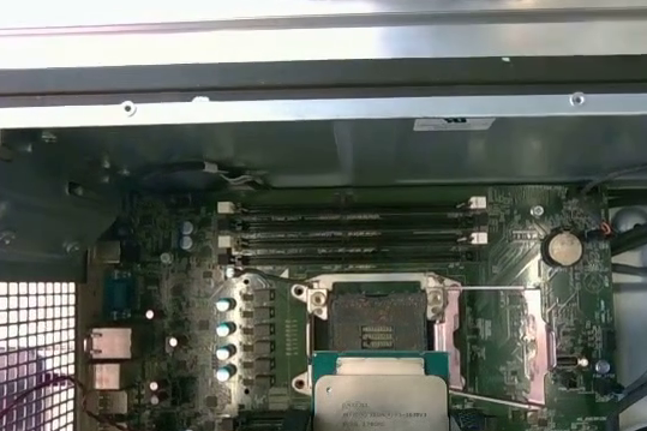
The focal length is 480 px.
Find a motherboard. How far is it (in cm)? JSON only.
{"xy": [234, 287], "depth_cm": 29.1}
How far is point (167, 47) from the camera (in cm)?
31.9
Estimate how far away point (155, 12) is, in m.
0.321
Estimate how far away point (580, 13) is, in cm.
31.5
